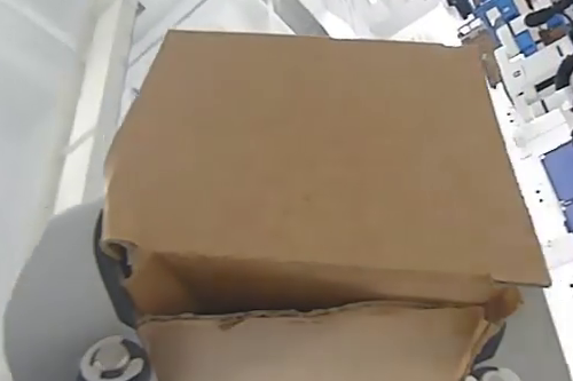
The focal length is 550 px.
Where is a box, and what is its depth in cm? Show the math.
Position in the image: (315, 213)
Edge pixels: (104, 238), (539, 248)
Span in the image = sqrt((539 - 104)^2 + (248 - 238)^2) = 435 px
Real span ≈ 7.8 cm
Depth = focal length * real span / span in the image = 550 * 7.8 / 435 = 9.9 cm
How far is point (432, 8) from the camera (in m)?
8.17
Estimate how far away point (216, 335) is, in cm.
10.2
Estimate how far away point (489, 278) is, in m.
0.10
